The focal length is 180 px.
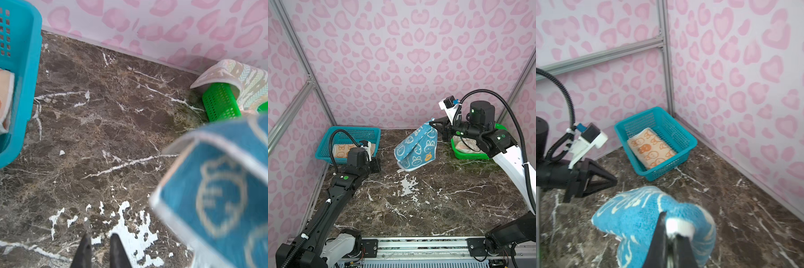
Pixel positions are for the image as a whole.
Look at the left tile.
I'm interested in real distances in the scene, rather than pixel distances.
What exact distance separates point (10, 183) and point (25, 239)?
8.0 centimetres

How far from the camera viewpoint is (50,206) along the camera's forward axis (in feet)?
0.854

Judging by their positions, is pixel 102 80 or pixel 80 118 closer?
pixel 80 118

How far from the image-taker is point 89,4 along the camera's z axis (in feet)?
1.372

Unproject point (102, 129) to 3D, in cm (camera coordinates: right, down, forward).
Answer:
(-6.8, -0.8, 37.2)

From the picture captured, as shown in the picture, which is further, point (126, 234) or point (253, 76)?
point (253, 76)

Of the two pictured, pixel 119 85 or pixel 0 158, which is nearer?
pixel 0 158

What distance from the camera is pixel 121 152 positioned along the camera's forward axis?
1.221 feet

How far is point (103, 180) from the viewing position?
0.327 metres

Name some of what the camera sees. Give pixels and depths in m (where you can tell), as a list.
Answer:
- blue basket [28, 66]: 0.220 m
- blue towel [264, 203]
- chevron towel [248, 80]: 0.620 m

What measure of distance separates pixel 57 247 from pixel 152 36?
0.535 m

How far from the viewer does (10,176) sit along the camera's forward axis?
0.245 metres

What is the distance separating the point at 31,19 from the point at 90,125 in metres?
0.194

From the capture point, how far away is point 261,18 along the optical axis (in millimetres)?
581

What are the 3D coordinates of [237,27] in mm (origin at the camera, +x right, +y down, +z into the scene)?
(283, -280, 584)

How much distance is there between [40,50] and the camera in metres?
0.241

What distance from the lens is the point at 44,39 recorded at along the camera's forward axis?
0.386 metres

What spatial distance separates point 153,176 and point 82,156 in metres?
0.158
